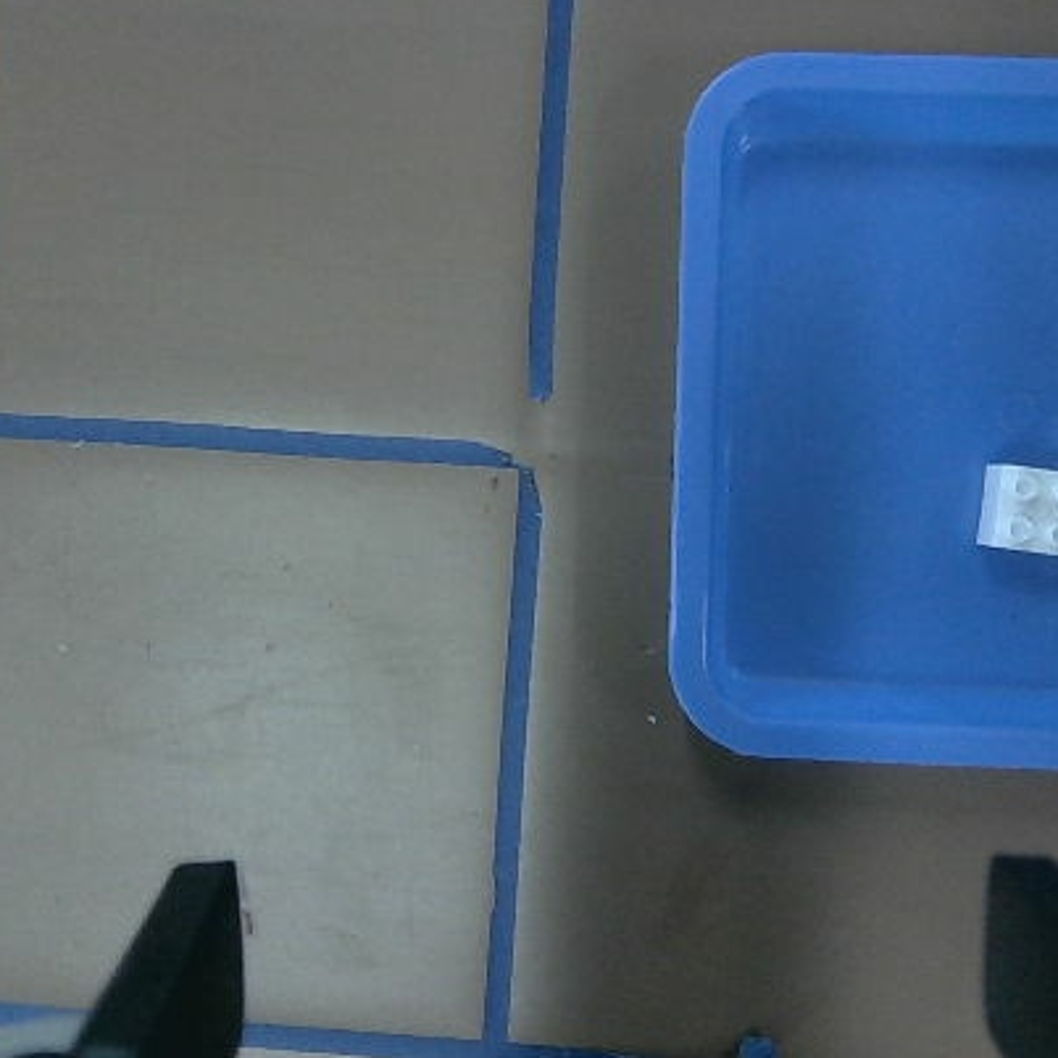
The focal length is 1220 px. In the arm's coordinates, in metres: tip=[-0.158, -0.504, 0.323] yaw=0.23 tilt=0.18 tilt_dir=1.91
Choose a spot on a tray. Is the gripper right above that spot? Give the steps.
Tray: at (861, 327)
Going straight down, the gripper lands at: (582, 628)
Offset right in the image ≈ 0.114 m
Offset up in the image ≈ 0.118 m
Image right, in the arm's axes = (cos(yaw), sin(yaw)) = (cos(0.23), sin(0.23)) = (0.974, 0.228)
Image up, in the arm's axes = (-sin(yaw), cos(yaw)) = (-0.228, 0.974)
Move = offset right × image right + offset up × image up = 0.114 × (0.974, 0.228) + 0.118 × (-0.228, 0.974) = (0.084, 0.141) m
Goal = tip + move = (-0.158, -0.504) + (0.084, 0.141) = (-0.074, -0.363) m
Length of the move = √(0.084² + 0.141²) = 0.164 m
Lined up (within 0.02 m)? 0.164 ≥ 0.02, so no
